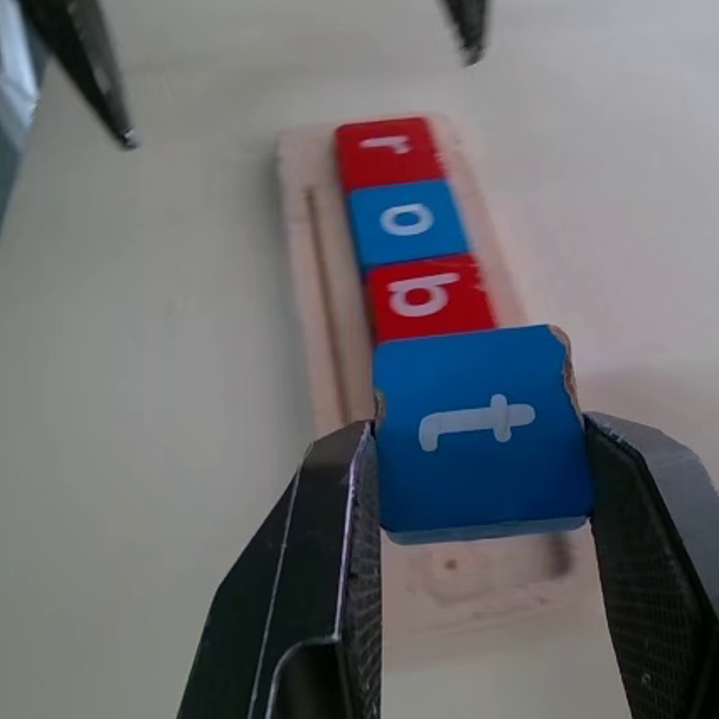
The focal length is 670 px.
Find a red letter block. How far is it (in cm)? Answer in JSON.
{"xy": [420, 298], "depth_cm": 17.8}
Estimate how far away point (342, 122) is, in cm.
23.4
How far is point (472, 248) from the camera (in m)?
0.192
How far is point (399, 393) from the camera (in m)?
0.104
